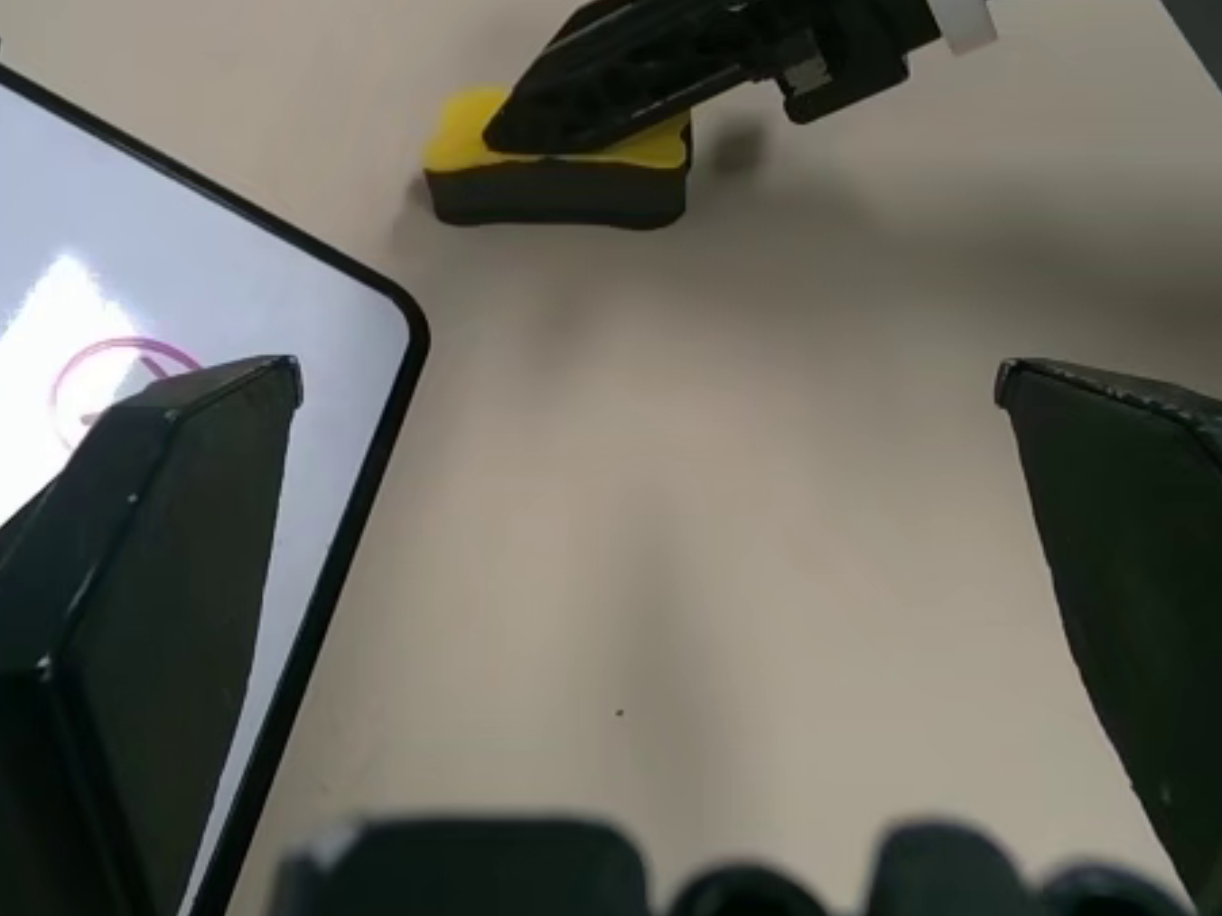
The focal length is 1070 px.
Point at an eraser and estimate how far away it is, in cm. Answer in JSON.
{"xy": [559, 166], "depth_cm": 28.0}
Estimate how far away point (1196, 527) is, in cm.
7.2
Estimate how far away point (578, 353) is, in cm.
26.3
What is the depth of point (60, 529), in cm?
6.5
